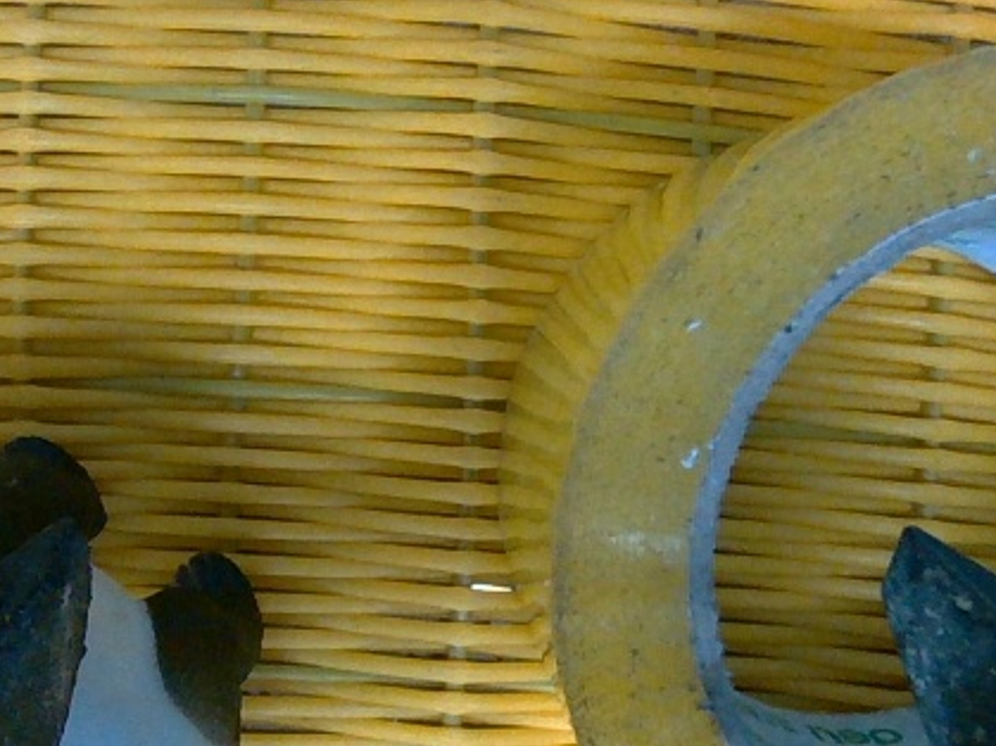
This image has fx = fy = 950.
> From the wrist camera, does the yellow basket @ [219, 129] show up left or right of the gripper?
left
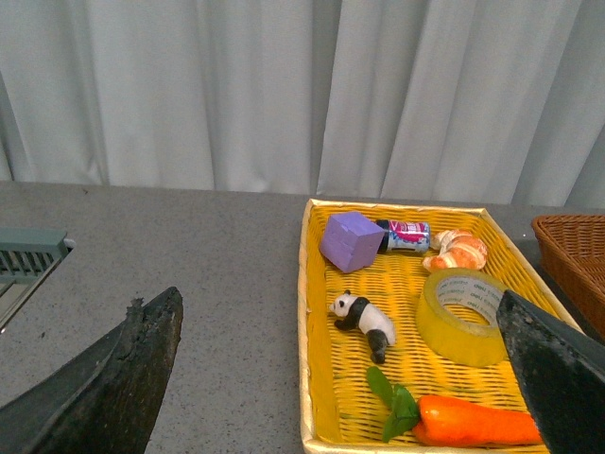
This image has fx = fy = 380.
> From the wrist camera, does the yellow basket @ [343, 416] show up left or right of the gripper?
right
